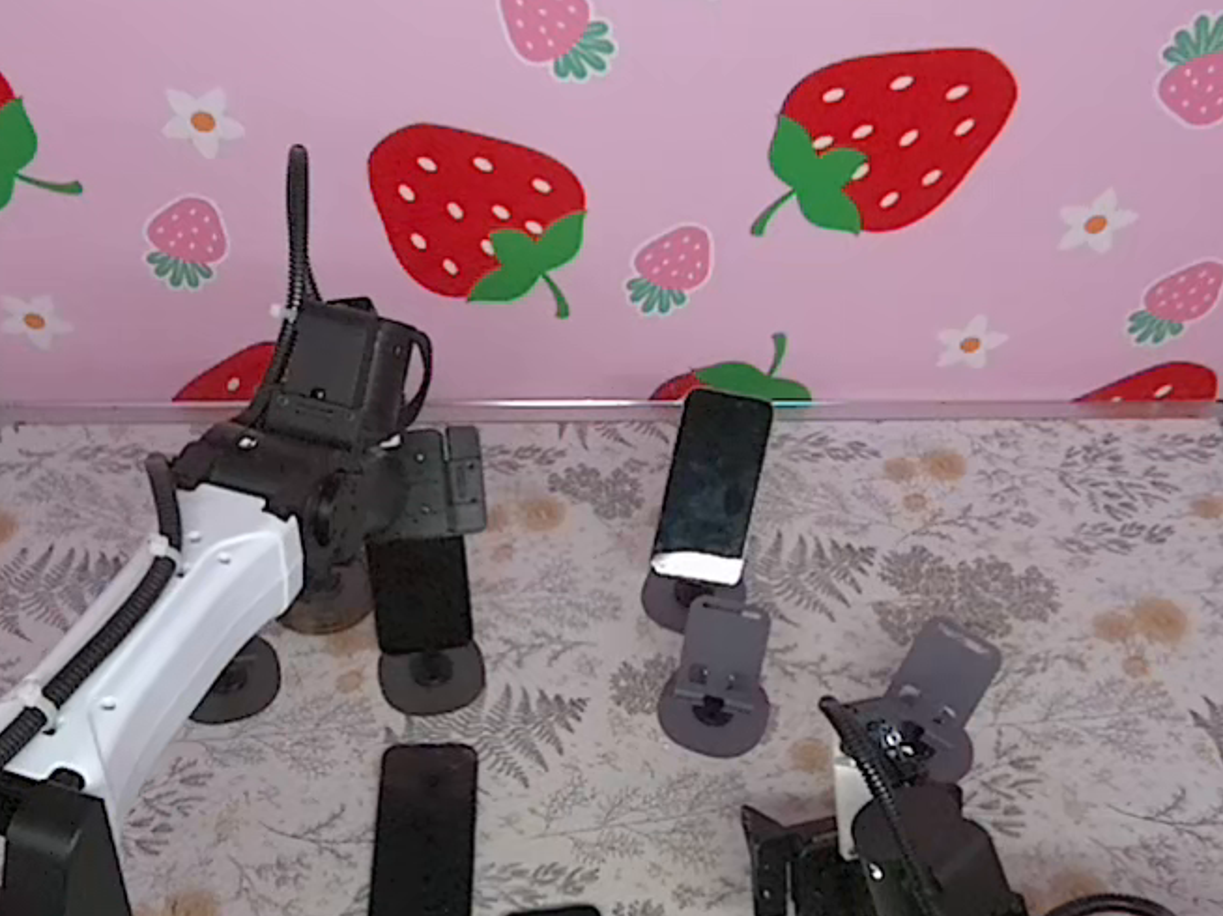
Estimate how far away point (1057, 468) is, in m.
1.204
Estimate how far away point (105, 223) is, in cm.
111.8
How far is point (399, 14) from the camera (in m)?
0.964
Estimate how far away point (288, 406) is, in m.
0.705
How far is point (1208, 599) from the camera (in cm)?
110.7
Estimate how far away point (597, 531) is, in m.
1.155
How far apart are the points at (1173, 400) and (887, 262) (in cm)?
33.7
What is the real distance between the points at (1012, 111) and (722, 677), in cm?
48.9
